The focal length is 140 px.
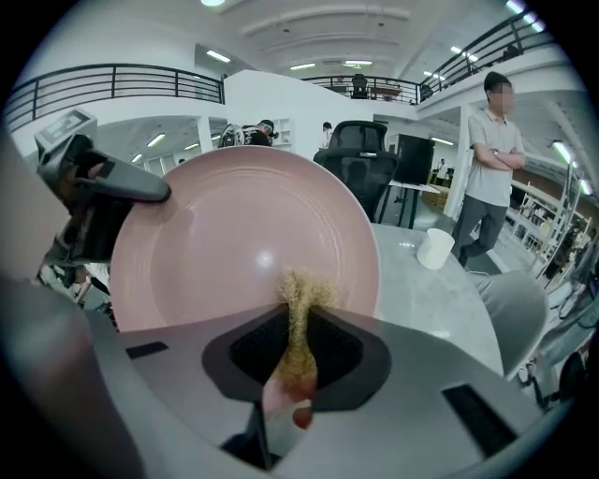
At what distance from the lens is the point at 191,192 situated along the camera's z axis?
144mm

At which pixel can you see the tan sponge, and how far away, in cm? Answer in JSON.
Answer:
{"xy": [300, 313], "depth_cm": 10.0}

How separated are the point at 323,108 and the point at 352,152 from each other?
302.6cm

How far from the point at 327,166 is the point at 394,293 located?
627 mm

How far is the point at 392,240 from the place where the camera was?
442mm

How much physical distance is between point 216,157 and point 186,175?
4.4 centimetres

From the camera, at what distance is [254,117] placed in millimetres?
2769

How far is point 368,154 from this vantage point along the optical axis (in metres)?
0.594

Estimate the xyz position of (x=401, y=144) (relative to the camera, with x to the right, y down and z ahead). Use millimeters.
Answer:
(965, -855, 1016)

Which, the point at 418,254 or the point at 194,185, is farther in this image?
the point at 418,254

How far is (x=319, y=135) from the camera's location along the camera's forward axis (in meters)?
2.788

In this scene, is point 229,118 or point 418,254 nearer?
point 418,254

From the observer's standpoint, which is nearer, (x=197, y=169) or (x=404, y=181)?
(x=197, y=169)

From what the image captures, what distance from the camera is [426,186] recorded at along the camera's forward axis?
3.633 ft

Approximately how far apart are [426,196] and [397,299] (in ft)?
13.728

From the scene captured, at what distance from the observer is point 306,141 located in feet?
9.578

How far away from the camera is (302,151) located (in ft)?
10.005

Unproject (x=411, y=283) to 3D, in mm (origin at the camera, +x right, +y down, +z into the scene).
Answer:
(280, 123, 288)
